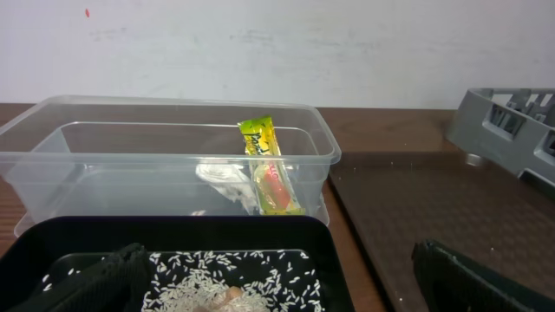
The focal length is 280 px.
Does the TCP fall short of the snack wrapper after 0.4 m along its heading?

No.

